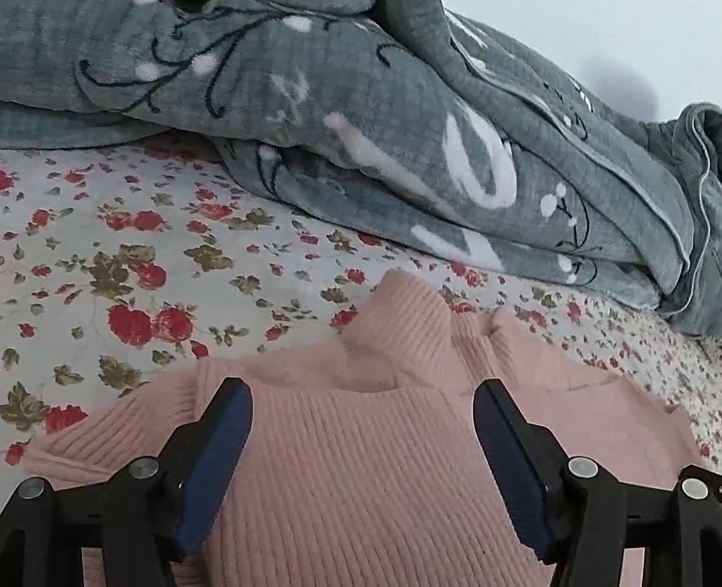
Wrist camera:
Quick sanity check: the flowery bed sheet at [33, 283] more than 30 cm out from the camera? Answer yes or no.
Answer: No
Guess how far the grey blanket at [235, 81] is from the lens. In centimeters, please.
Answer: 21.5
Can you measure the flowery bed sheet at [33, 283] to the grey blanket at [235, 81] in centimeters?
Answer: 15.9
Give me the depth of point [646, 229]. In centimeters, please.
Answer: 38.5
